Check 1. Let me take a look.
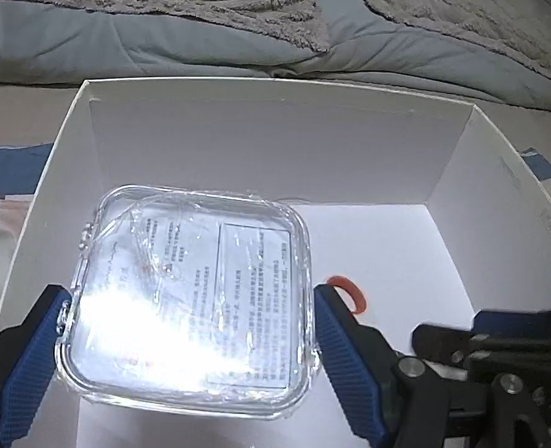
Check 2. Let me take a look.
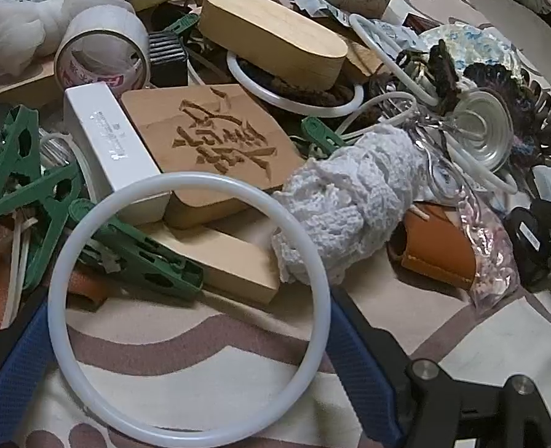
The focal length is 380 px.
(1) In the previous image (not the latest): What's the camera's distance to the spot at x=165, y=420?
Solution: 193 mm
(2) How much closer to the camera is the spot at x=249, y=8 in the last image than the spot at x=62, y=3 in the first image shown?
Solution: 215 mm
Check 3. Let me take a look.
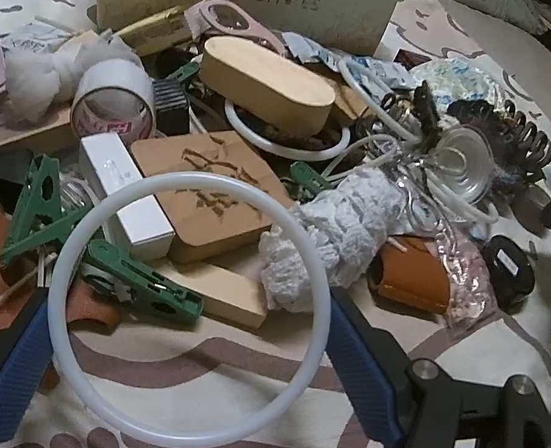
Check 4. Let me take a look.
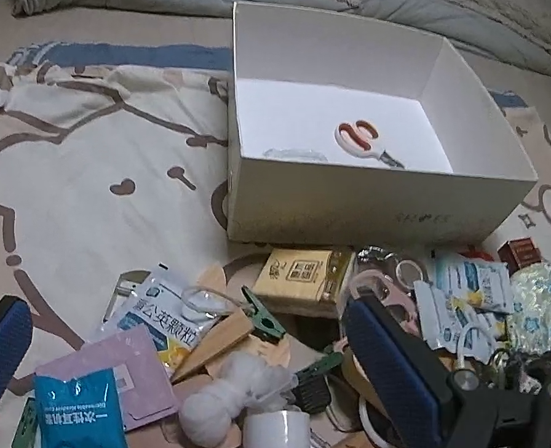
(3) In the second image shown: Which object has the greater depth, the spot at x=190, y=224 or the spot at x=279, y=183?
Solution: the spot at x=279, y=183
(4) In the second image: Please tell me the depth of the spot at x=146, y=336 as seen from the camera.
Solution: 118 mm
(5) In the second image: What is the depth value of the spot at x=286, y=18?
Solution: 191 mm
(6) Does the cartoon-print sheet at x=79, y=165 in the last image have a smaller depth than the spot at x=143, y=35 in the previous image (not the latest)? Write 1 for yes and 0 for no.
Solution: 0
